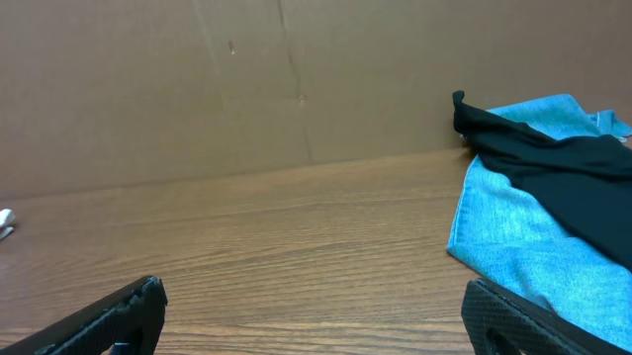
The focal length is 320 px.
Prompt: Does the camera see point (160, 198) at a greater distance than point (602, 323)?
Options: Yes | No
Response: Yes

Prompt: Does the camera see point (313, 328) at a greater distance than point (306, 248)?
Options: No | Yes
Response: No

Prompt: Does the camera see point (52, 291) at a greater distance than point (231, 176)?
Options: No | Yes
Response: No

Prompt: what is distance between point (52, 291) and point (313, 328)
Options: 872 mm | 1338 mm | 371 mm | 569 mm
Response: 371 mm

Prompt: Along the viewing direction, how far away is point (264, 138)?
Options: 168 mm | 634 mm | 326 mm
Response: 634 mm

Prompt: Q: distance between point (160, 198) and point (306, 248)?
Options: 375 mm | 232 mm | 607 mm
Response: 375 mm

